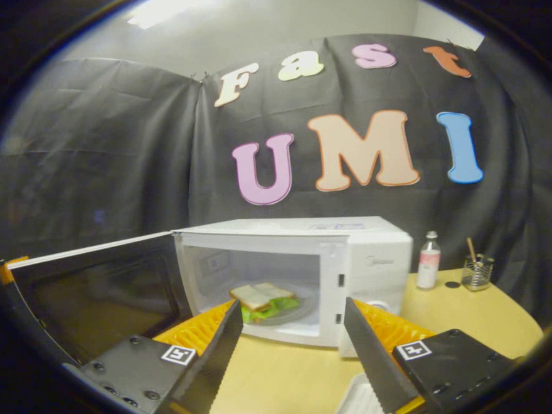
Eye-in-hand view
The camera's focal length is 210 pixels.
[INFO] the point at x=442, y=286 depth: 39.7cm
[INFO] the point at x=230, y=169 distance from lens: 88.0cm
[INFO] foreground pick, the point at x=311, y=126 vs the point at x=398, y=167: the point at x=398, y=167
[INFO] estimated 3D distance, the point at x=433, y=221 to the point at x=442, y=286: 24.8cm
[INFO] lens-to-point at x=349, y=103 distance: 63.6cm
